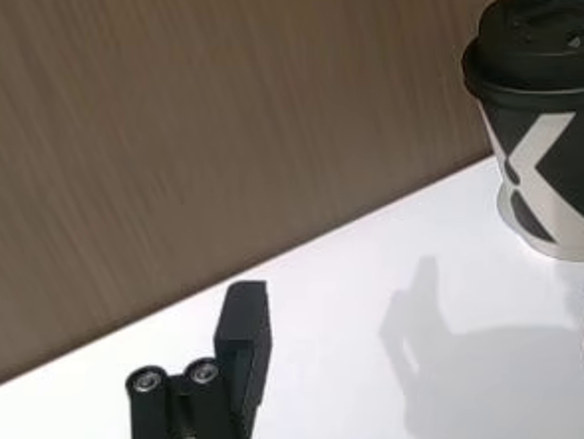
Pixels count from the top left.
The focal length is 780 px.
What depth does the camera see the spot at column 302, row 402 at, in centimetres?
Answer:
32.7 cm
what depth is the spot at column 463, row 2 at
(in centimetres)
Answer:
39.0 cm
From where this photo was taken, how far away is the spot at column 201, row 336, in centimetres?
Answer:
38.3 cm
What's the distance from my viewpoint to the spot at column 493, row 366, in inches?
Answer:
12.2 in
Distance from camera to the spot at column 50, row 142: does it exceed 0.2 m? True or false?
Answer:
True
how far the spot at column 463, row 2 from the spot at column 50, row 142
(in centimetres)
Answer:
21.0 cm
